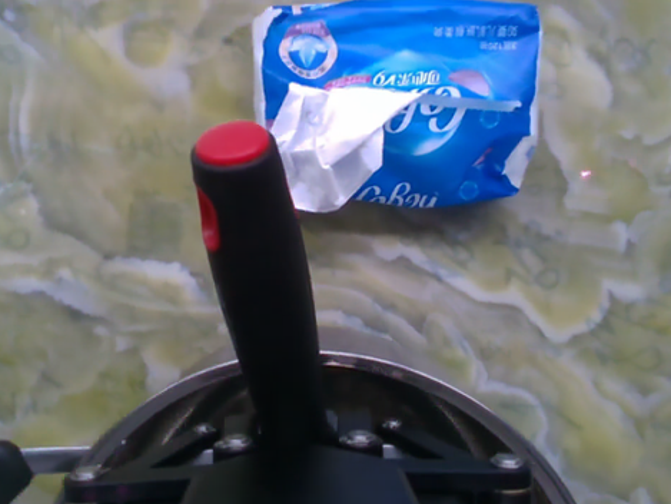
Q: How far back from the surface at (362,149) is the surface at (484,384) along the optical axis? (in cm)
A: 7.1
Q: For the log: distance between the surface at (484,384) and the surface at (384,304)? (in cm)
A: 7.7
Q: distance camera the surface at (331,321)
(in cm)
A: 38.5
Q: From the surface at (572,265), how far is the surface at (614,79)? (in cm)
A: 10.7
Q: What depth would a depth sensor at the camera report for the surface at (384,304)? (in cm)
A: 38.5
